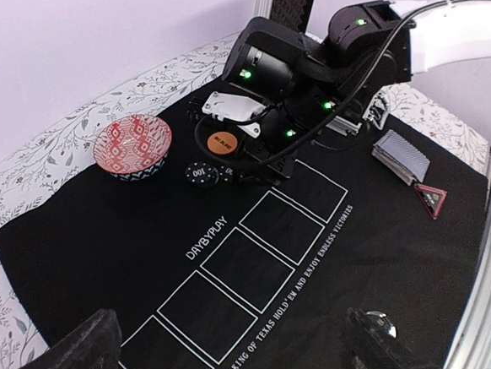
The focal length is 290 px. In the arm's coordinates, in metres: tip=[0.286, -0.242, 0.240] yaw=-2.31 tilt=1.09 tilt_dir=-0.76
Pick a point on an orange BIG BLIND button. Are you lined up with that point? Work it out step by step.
Orange BIG BLIND button: pixel (223, 143)
Going straight down, the gripper lands at: (224, 355)
Offset right in the image: about -0.004 m
Offset up in the image: about 0.312 m
Image right, in the arm's axes = (cos(yaw), sin(yaw)) = (cos(-2.31), sin(-2.31)) = (-0.674, -0.739)
Image up, in the arm's axes = (-sin(yaw), cos(yaw)) = (0.739, -0.674)
Move = offset right * image right + offset up * image up = -0.004 * (-0.674, -0.739) + 0.312 * (0.739, -0.674) = (0.233, -0.207) m
Target = tip + move = (0.286, -0.242) + (0.233, -0.207) = (0.519, -0.449) m
Length of the move = sqrt(0.233^2 + (-0.207)^2) = 0.312 m
Lined up (within 0.02 m)? 0.312 >= 0.02, so no
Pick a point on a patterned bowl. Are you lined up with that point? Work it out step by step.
Patterned bowl: pixel (132, 145)
Going straight down, the gripper lands at: (224, 355)
Offset right in the image: about -0.148 m
Offset up in the image: about 0.296 m
Image right, in the arm's axes = (cos(yaw), sin(yaw)) = (cos(-2.31), sin(-2.31)) = (-0.674, -0.739)
Image up, in the arm's axes = (-sin(yaw), cos(yaw)) = (0.739, -0.674)
Move = offset right * image right + offset up * image up = -0.148 * (-0.674, -0.739) + 0.296 * (0.739, -0.674) = (0.318, -0.090) m
Target = tip + move = (0.286, -0.242) + (0.318, -0.090) = (0.604, -0.332) m
Length of the move = sqrt(0.318^2 + (-0.090)^2) = 0.330 m
Lined up (within 0.02 m)? 0.330 >= 0.02, so no
